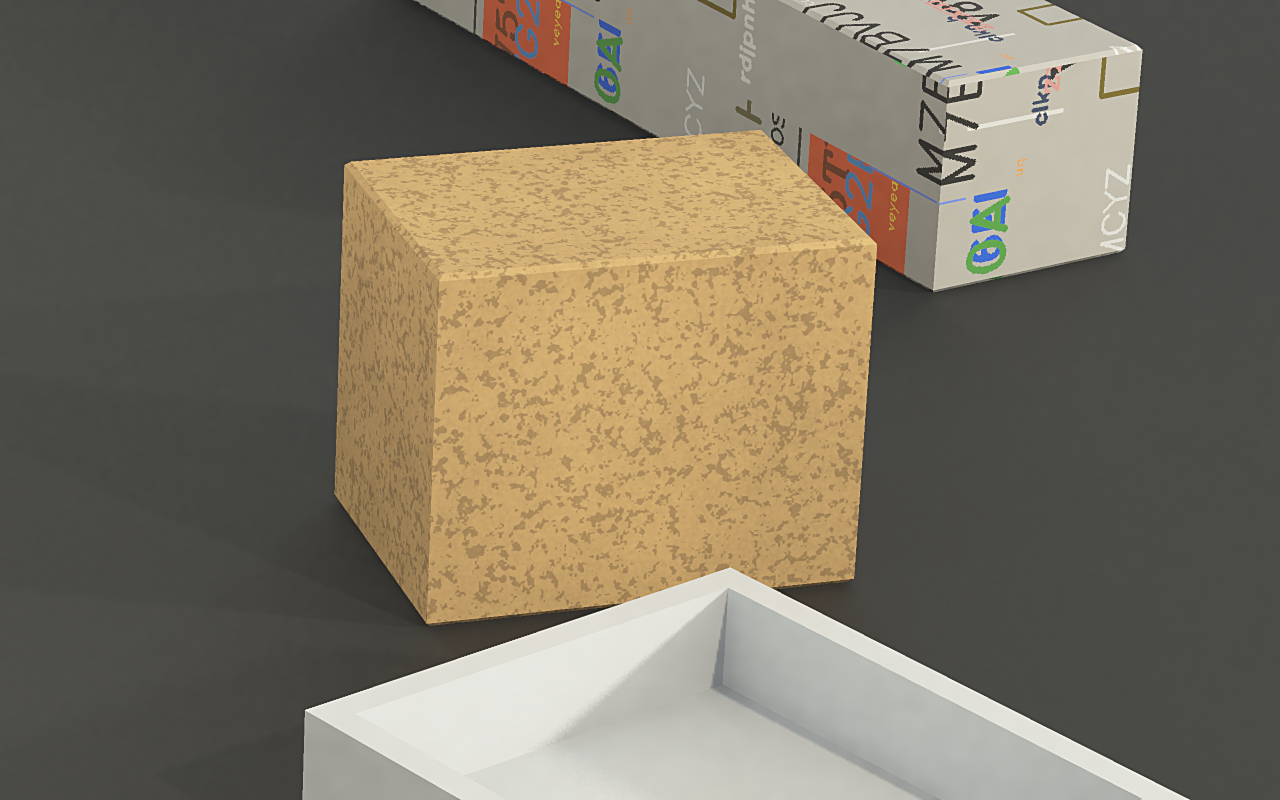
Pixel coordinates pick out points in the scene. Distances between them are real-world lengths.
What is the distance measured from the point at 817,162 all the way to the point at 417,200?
0.16 metres

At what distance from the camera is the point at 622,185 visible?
33.13 inches

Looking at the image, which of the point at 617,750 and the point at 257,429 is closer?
the point at 617,750

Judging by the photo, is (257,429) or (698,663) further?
(257,429)

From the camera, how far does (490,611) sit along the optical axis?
82.9 cm

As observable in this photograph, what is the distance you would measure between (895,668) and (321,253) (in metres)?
0.21

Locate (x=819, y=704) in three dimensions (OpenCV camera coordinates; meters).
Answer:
(0.025, 0.043, 0.792)

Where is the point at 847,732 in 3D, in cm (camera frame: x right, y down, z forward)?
(2.9, 4.6, 78.9)

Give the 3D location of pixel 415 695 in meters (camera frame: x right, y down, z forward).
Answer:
(-0.030, 0.040, 0.766)

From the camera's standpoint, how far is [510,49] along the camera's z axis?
3.460ft

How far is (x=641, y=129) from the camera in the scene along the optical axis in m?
1.02

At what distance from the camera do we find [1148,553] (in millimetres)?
863

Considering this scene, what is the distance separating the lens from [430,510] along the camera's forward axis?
0.82 metres

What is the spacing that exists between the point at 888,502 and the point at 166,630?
0.398 feet

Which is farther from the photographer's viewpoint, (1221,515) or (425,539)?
(1221,515)

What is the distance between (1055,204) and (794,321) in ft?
0.48

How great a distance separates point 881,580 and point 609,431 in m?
0.05

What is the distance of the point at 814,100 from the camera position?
38.38 inches

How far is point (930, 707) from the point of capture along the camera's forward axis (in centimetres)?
77.5

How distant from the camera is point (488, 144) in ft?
3.32

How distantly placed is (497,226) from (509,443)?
0.03 metres
